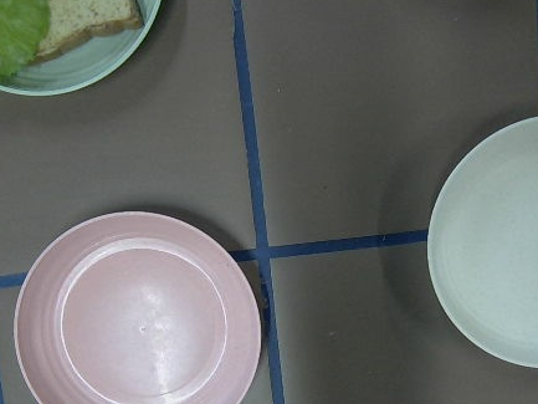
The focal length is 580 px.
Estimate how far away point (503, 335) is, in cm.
47.6
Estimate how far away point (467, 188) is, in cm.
46.2
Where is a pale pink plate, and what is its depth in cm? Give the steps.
Pixel: (137, 320)
Edge pixels: (15, 333), (260, 333)
Span in pixels = 260 - 15 = 245 px
True span ≈ 20.1 cm
Distance from the camera = focal length · true span / span in pixels = 580 · 20.1 / 245 = 47.6 cm
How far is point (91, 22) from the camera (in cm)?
44.1
